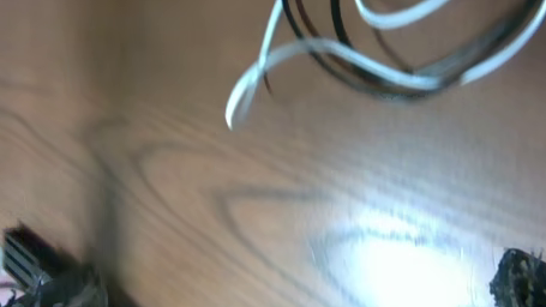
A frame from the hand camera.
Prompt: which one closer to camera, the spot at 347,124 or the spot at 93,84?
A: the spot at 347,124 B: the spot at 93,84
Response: A

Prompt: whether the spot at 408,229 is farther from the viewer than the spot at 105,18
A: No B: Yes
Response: A

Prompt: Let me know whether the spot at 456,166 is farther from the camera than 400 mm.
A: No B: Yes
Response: A

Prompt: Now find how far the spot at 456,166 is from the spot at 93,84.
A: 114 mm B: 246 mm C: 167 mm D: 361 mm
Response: D

